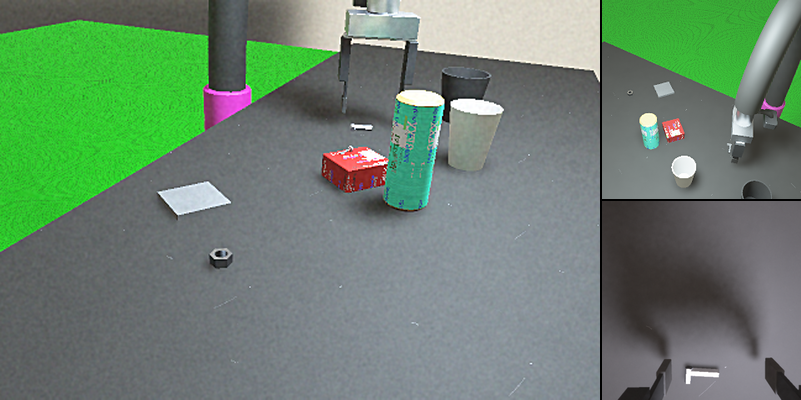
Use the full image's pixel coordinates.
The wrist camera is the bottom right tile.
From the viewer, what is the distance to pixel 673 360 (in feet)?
0.610

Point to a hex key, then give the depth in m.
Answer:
[699,372], 0.178 m

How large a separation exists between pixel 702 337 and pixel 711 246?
0.314 ft

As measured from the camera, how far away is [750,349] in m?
0.182

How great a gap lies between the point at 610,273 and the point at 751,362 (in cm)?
17.8

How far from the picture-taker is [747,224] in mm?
173

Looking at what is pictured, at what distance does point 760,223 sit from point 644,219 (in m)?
0.119

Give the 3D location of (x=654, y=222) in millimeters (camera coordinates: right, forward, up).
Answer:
(-47, 177, 79)

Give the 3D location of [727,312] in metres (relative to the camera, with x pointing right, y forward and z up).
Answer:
(0.028, 0.180, -0.013)

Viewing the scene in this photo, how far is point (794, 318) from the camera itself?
178 millimetres

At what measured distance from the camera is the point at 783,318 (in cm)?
17.8

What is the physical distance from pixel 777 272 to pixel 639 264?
0.474 feet

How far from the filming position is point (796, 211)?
171 mm

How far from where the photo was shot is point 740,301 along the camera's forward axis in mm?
179

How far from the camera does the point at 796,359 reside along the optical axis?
18.1 centimetres
